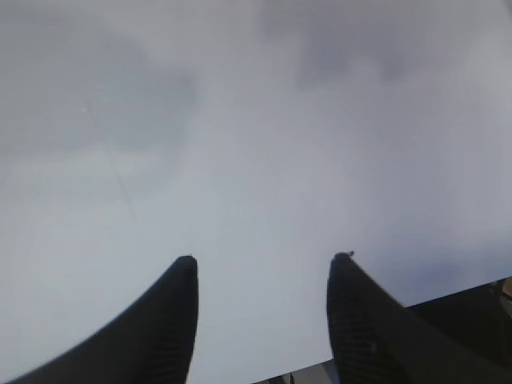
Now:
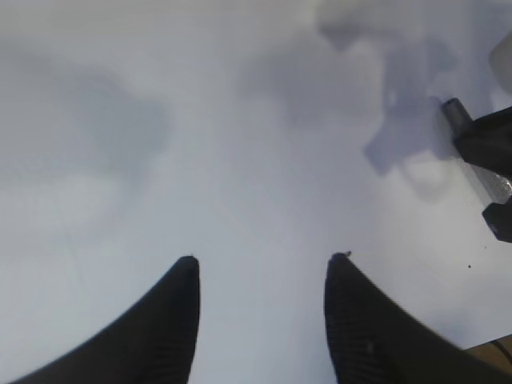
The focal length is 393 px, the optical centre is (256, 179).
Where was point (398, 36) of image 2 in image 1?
out of view
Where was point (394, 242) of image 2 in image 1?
[456, 159]
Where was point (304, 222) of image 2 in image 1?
[355, 139]
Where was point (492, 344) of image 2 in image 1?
out of view
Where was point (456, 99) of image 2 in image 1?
out of view
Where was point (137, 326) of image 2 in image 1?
on the gripper
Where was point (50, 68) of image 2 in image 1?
out of view
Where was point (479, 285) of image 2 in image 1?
out of view
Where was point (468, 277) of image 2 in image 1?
out of view
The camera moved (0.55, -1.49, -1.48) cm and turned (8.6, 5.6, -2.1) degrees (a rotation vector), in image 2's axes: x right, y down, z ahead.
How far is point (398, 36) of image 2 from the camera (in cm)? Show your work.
Same point in image 1: out of view, so can't triangulate
Estimated depth ≈ 27.7 cm
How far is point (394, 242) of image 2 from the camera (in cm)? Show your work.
Same point in image 1: (456, 159)
Lens distortion: small
Without the rotation = (456, 159) rotated by (-8.6, -5.6, 2.1) degrees = (410, 224)
Shift in y = 224 − 242 = -18 px
Pixels from centre = 224 − 179 = 45 px
Depth = (focal length × move down − pixels from centre × move ahead) / shift = (393 × (-1.49) − 45 × (-1.48)) / (-18) = (-585.57 − (-66.6)) / (-18) = -518.97 / (-18) = 28.8 cm
